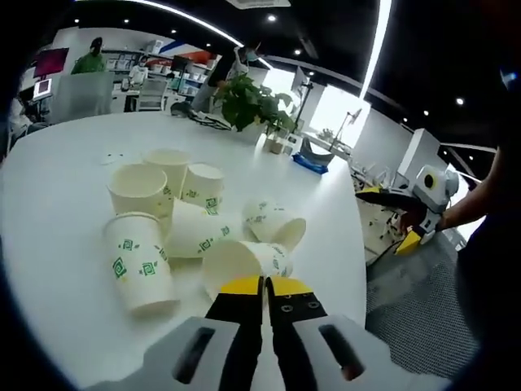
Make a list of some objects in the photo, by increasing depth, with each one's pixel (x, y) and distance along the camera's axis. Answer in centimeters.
1. white paper cup: [140, 268], 9.9 cm
2. white paper cup: [133, 187], 13.5 cm
3. white paper cup: [194, 229], 15.8 cm
4. white paper cup: [173, 163], 19.7 cm
5. white paper cup: [203, 186], 20.6 cm
6. white paper cup: [270, 222], 22.7 cm
7. green potted plant: [247, 107], 63.5 cm
8. gray mesh chair: [152, 91], 187.7 cm

